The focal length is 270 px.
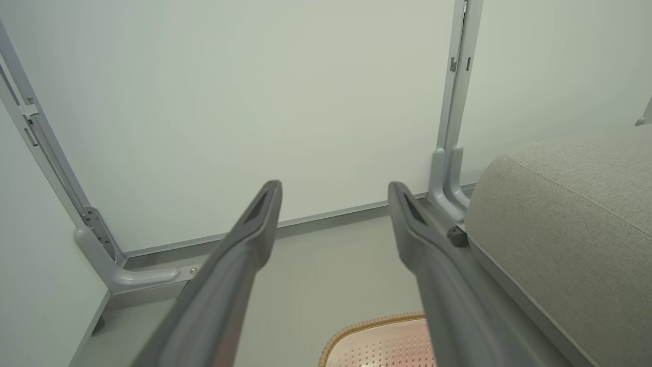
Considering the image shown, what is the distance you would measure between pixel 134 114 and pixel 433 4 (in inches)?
28.97

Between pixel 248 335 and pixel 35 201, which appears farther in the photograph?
pixel 248 335

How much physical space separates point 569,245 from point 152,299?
895 millimetres

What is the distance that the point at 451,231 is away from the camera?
77.9 centimetres

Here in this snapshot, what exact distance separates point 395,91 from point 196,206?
24.00 inches

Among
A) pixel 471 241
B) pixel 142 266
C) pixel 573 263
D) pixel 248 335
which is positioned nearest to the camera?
pixel 573 263

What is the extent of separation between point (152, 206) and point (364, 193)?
58.6 centimetres

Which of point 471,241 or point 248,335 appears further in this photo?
point 471,241

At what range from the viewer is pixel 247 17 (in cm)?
53.8

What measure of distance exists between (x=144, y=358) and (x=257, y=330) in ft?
2.092

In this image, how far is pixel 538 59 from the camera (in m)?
0.751

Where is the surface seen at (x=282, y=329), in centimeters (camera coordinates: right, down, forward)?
(-9.7, 32.6, 60.2)

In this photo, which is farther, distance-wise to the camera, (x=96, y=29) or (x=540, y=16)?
(x=540, y=16)

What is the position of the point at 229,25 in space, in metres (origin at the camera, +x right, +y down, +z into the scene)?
(-0.199, -0.327, 0.537)

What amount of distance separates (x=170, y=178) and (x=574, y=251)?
2.699 feet

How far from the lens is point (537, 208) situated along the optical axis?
0.464m

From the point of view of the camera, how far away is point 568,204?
42.2 cm

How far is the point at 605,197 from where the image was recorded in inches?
15.38

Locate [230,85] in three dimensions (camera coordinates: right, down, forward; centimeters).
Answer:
(-21.4, -22.0, 59.2)

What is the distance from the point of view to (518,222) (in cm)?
50.0

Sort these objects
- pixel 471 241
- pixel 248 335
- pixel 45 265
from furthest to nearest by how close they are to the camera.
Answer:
pixel 471 241, pixel 248 335, pixel 45 265

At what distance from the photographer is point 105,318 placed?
64.2 centimetres

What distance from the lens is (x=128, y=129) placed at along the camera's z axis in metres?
0.580
